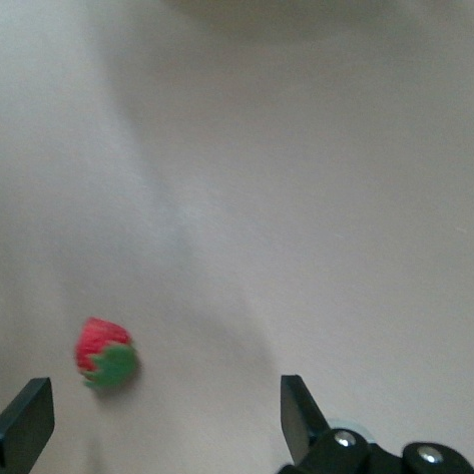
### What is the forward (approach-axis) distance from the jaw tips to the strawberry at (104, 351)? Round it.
3 cm

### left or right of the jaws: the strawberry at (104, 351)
left

